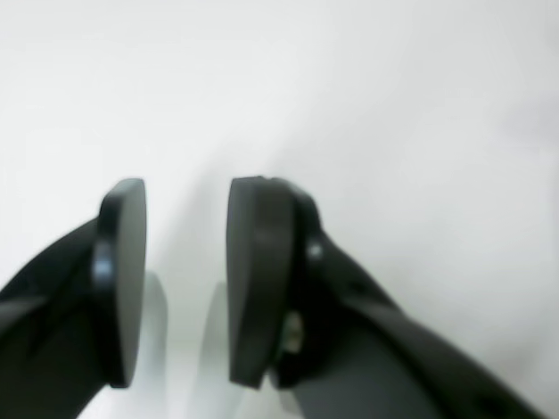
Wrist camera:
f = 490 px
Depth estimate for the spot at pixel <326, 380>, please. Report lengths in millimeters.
About 89 mm.
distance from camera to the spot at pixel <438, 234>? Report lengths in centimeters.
About 18.9 cm.
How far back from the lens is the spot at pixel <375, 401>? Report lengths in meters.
About 0.074 m.
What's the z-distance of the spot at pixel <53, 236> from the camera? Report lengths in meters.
About 0.171 m.
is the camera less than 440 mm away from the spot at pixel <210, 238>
Yes.
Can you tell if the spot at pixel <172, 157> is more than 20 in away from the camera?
No.
